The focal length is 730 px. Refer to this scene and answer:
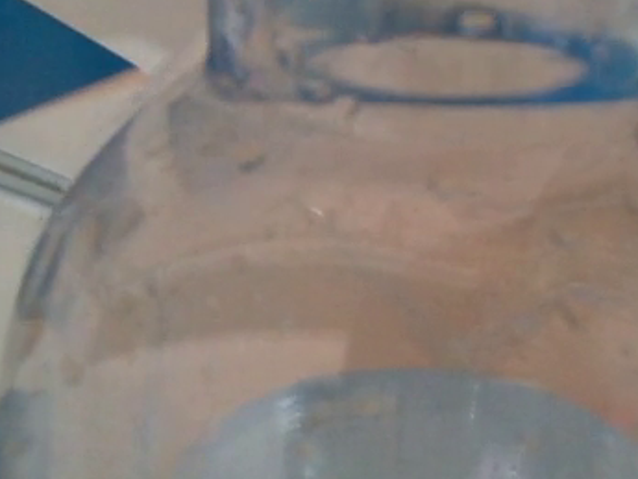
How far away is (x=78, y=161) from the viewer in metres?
0.808

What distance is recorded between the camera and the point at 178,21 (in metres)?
0.552

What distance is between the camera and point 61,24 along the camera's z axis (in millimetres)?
570

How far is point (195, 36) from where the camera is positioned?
56.8 centimetres
